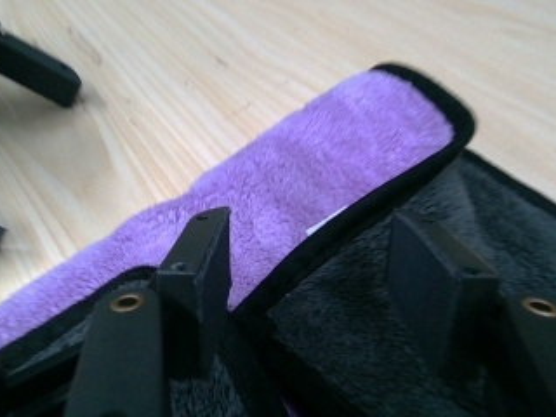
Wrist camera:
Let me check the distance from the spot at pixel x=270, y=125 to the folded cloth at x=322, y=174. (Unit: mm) 54 mm
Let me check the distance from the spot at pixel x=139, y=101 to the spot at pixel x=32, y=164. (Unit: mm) 65 mm
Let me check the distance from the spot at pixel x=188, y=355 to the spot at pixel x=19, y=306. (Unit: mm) 96 mm
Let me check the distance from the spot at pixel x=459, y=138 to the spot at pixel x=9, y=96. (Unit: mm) 250 mm
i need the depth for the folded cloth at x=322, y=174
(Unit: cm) 15.5 cm
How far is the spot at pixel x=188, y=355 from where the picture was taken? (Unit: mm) 71 mm
